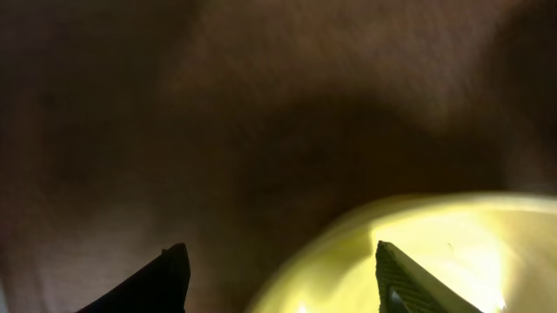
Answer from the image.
<question>What is the forward (approach-axis) distance from the jaw tips to the yellow bowl at x=479, y=237? (Unit: m) Leave out the unit.</question>
<answer>0.008</answer>
<question>In this wrist-cam shot, is the yellow bowl at x=479, y=237 on the left or the right side of the fingers?</question>
<answer>right</answer>
